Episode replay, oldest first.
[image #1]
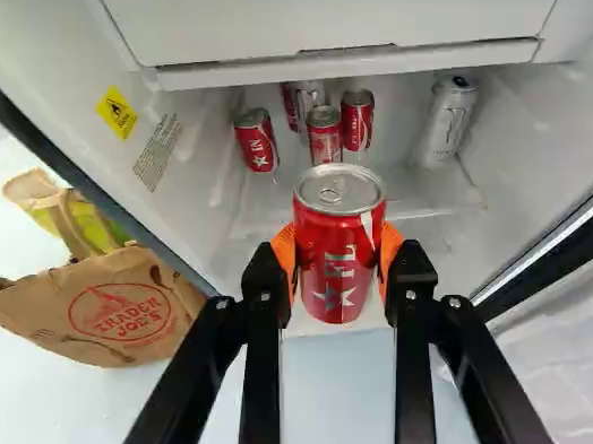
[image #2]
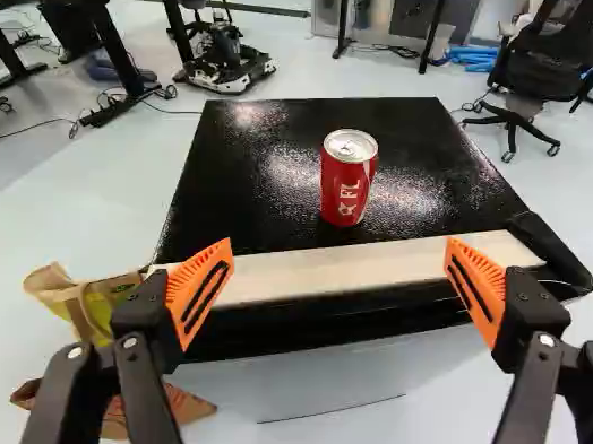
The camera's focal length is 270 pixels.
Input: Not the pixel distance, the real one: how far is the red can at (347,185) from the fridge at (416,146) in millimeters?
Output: 221 mm
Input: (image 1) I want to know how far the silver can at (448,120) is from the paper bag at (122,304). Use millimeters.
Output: 703 mm
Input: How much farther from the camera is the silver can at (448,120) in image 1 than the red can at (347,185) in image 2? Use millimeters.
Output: 125 mm
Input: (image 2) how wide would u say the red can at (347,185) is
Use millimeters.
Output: 59 mm
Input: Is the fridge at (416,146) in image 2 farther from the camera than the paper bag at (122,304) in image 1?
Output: No
